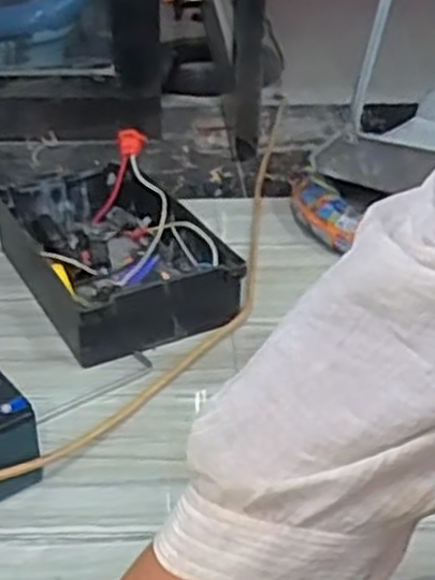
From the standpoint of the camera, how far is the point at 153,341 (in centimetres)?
97.5

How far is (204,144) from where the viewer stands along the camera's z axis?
1.536m

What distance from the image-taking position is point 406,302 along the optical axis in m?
0.299

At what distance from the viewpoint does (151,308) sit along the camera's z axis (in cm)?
94.7

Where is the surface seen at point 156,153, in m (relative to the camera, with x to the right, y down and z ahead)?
(-0.109, -0.241, 1.491)

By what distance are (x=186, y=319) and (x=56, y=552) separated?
1.123 ft

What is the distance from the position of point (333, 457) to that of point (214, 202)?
1009mm

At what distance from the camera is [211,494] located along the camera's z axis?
0.324 metres

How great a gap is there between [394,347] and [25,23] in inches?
86.48

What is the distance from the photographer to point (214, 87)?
234.2cm

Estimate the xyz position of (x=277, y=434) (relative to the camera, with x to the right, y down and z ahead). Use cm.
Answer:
(2.3, 5.5, 32.1)

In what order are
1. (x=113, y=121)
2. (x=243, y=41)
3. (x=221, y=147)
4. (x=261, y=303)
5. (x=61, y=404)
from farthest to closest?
(x=113, y=121), (x=221, y=147), (x=243, y=41), (x=261, y=303), (x=61, y=404)

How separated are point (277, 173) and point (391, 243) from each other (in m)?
1.114

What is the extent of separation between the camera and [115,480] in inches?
31.47

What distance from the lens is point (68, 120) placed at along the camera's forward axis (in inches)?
66.81

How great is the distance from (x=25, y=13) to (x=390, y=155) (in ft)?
4.645

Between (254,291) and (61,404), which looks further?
(254,291)

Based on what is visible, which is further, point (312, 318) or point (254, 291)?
point (254, 291)

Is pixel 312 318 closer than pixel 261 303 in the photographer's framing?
Yes

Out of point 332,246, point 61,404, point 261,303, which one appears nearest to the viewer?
point 61,404

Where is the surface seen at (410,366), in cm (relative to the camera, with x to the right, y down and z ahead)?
(6.8, 2.7, 30.1)

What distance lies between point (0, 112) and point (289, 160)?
559 mm

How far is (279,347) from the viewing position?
1.098ft
